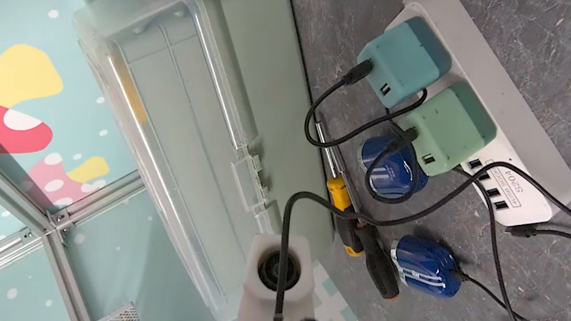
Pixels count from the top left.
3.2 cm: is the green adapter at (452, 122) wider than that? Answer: Yep.
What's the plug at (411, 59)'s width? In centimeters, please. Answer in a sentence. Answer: The plug at (411, 59) measures 5.1 cm across.
